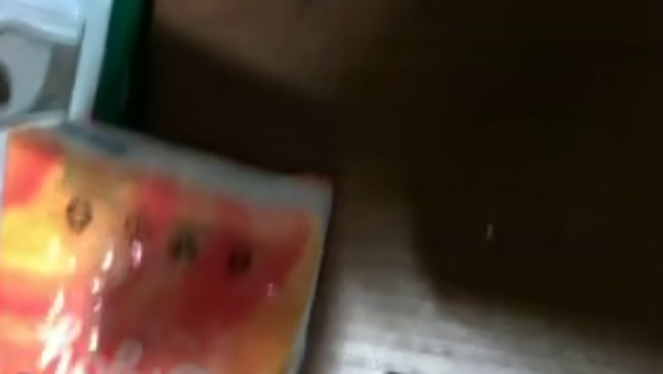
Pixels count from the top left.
What's the z-distance of the spot at column 93, row 173 from the camera?
[A] 16.6 inches [B] 8.1 inches [C] 3.9 inches [D] 1.9 inches
Answer:
[C] 3.9 inches
between the spot at column 40, row 114 and the spot at column 80, row 204 which is further from camera
[A] the spot at column 80, row 204 [B] the spot at column 40, row 114
Answer:
[B] the spot at column 40, row 114
Distance, the spot at column 569, row 99 to the orange-to-yellow box at column 158, row 318?
[A] 13.0 inches [B] 2.7 inches [C] 1.3 inches [D] 6.0 inches
Answer:
[B] 2.7 inches
